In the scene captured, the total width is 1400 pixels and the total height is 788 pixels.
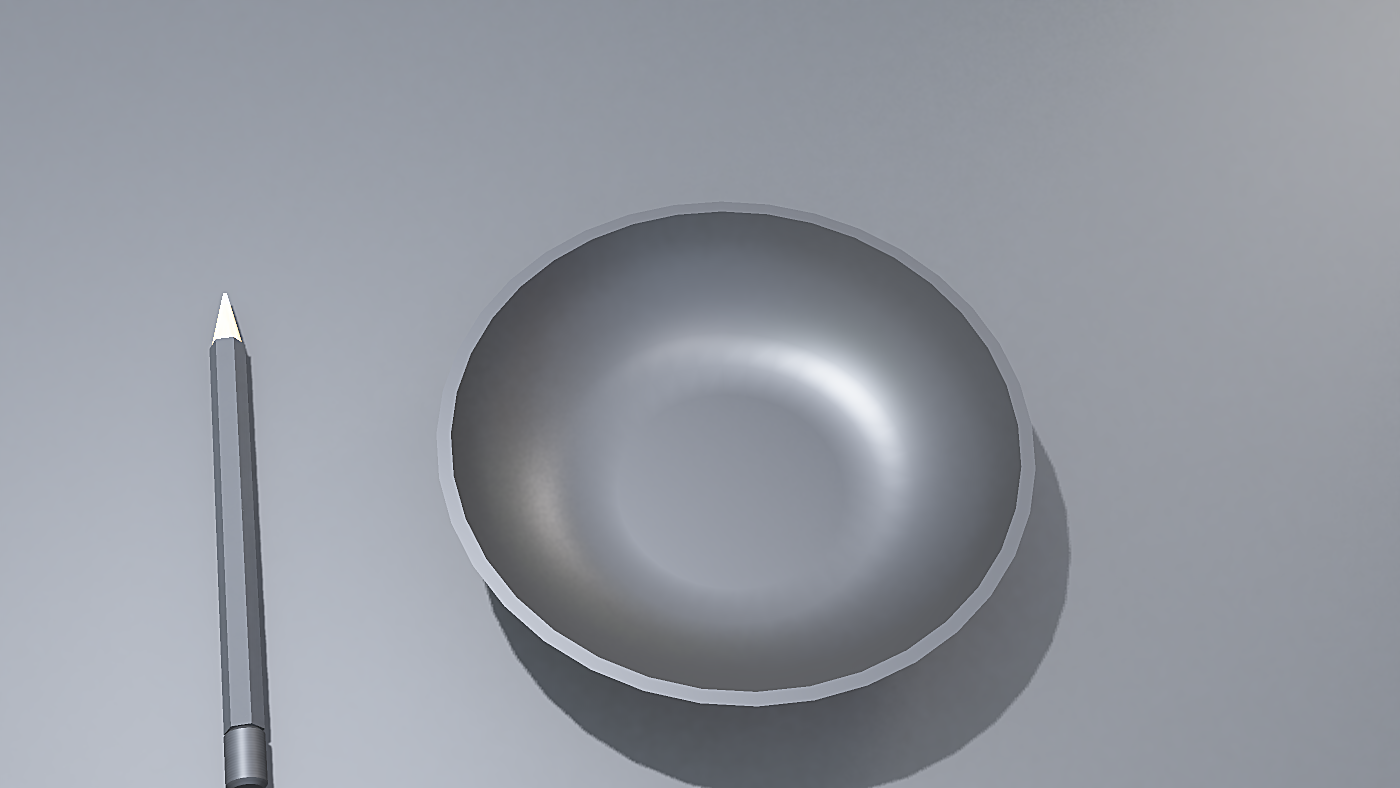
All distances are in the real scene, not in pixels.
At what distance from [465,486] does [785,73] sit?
6.51 inches

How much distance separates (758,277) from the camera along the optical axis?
40.4cm

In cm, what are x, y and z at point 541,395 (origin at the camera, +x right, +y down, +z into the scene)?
(-3.6, 0.0, 38.8)

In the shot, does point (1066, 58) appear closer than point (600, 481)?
No

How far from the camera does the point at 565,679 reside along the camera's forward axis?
0.36 meters

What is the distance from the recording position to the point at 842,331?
0.40 meters

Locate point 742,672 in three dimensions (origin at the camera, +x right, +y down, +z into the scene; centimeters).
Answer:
(0.9, 5.6, 35.0)

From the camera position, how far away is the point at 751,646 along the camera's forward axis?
36.0 centimetres

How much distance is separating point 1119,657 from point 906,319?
0.09 m

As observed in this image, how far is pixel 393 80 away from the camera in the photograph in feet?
1.49

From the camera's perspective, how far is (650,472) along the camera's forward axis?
386 mm

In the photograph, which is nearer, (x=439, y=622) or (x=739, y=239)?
(x=439, y=622)

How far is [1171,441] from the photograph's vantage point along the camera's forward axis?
40.2cm

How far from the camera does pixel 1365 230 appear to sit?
442mm

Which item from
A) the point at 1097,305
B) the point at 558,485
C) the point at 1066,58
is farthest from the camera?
the point at 1066,58

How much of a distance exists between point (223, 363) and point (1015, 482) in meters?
0.18

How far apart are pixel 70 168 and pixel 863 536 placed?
0.22 meters
